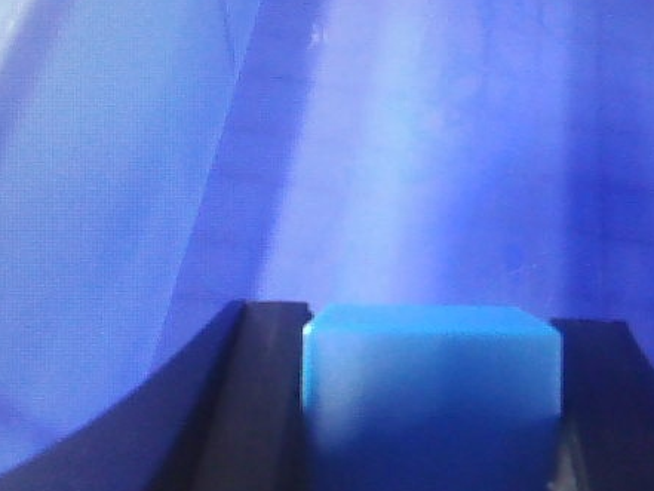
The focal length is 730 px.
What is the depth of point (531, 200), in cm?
35.9
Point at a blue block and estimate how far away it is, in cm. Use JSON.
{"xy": [432, 402], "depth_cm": 9.3}
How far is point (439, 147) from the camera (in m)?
0.367
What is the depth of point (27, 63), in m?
0.173
